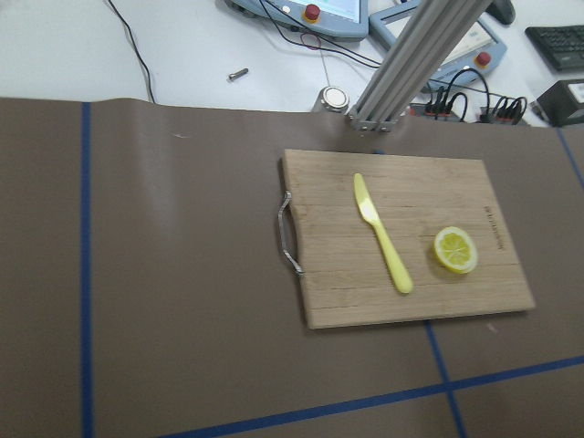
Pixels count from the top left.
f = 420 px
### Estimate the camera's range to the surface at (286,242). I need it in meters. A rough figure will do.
0.53 meters

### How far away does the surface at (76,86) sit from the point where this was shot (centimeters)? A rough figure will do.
60 centimeters

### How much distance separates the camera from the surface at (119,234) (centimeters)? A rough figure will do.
47 centimeters

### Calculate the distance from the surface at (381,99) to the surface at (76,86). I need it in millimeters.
430 millimeters

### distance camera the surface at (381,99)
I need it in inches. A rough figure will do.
23 inches

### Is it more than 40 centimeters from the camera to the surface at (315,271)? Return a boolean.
true

